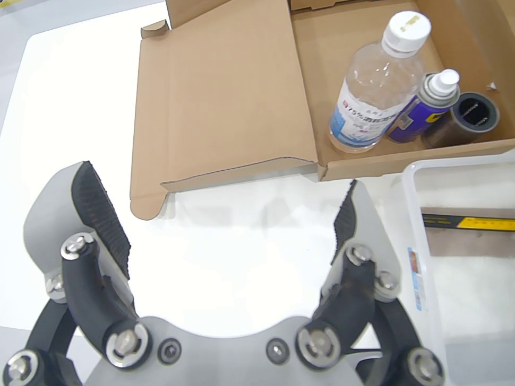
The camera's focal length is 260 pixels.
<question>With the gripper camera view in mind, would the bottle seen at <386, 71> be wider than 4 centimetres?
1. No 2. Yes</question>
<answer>2. Yes</answer>
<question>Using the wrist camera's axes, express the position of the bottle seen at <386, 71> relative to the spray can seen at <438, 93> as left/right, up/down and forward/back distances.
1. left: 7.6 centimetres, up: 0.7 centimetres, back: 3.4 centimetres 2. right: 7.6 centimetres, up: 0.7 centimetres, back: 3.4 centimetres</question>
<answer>1. left: 7.6 centimetres, up: 0.7 centimetres, back: 3.4 centimetres</answer>
